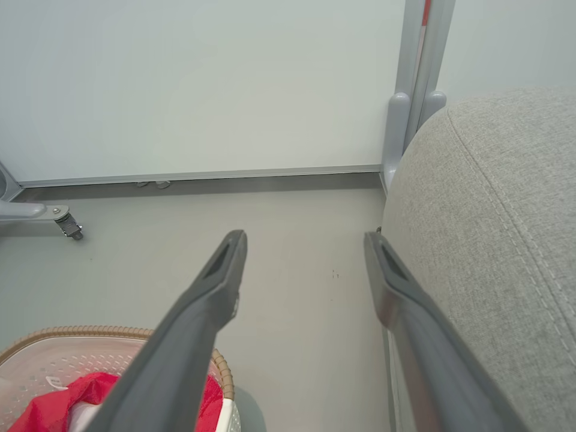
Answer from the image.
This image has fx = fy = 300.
How far does the camera sit from the point at (135, 200)?
1. 133.6 cm
2. 78.1 cm
3. 228.6 cm
4. 45.7 cm
Answer: 2
Is the point at (465, 211) farther from the camera than the point at (5, 280), or is it the other way around?
1. the point at (5, 280)
2. the point at (465, 211)
Answer: 1
From this vantage point, how far off is the point at (519, 230)?
1. 16.4 cm
2. 11.2 cm
Answer: 1
